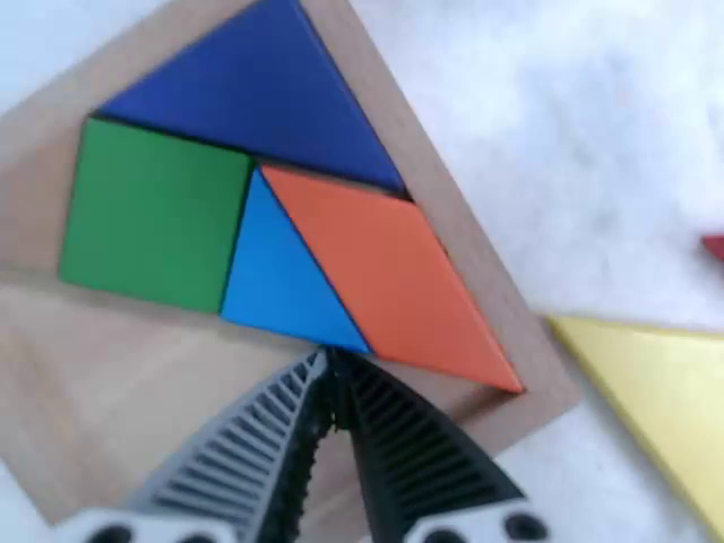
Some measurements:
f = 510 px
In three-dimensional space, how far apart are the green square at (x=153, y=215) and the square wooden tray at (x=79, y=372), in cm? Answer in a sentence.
Taking depth into account, the green square at (x=153, y=215) and the square wooden tray at (x=79, y=372) are 4.4 centimeters apart.
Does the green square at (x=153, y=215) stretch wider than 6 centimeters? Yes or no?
No
